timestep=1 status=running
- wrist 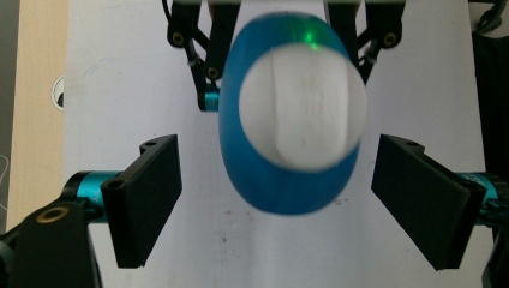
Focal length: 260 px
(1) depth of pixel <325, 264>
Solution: 29.1 cm
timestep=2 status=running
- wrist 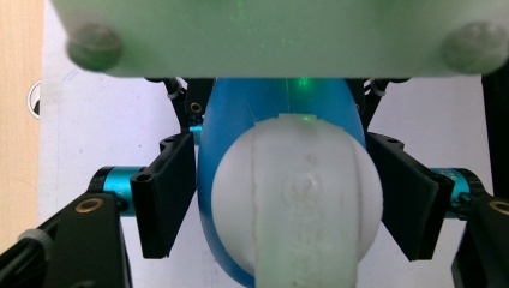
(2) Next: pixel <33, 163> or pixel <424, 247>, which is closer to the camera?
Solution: pixel <424, 247>
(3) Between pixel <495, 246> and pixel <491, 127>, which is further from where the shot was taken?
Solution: pixel <491, 127>
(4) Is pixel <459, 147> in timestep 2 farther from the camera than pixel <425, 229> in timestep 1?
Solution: yes
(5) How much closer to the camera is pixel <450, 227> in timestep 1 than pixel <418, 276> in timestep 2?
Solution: 19.8 cm
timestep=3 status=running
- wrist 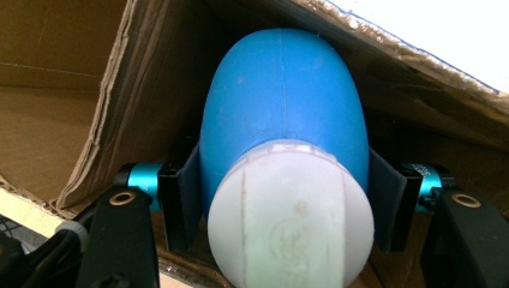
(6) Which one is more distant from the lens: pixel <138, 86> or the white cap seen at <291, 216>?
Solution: pixel <138, 86>
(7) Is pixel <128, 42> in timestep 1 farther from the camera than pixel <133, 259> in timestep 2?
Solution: yes
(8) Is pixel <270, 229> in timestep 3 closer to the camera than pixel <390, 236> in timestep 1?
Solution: yes
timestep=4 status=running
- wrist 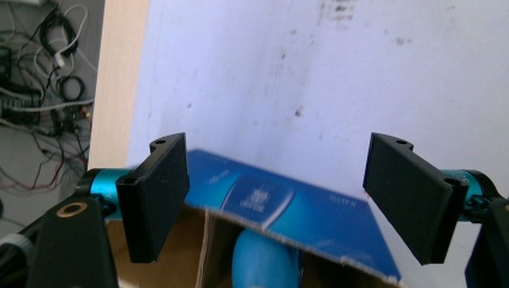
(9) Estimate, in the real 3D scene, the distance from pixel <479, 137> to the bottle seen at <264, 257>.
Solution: 28.1 cm
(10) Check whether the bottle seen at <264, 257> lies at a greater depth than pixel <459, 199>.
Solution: yes
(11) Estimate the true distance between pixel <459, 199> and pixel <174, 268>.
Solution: 26.5 cm
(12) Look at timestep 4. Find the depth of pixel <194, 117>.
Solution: 37.7 cm
